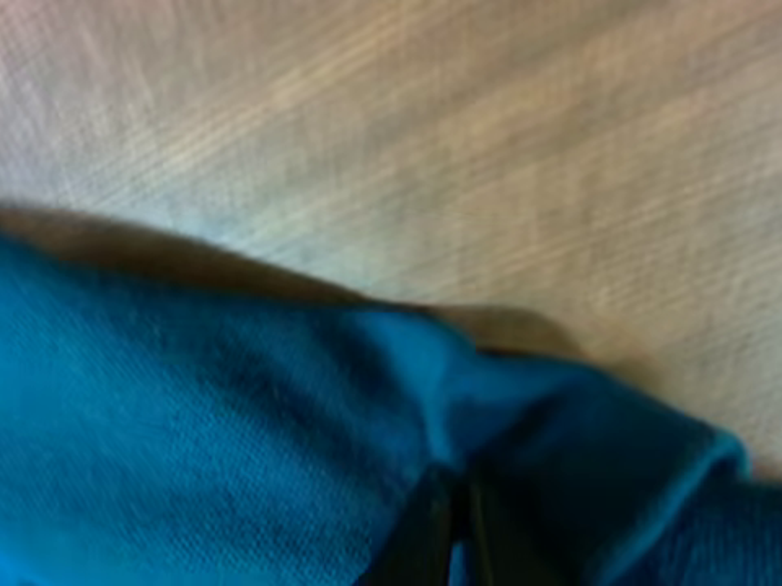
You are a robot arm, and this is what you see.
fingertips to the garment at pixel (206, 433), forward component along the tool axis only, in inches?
0.6in
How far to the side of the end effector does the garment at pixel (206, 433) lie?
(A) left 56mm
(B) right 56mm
A
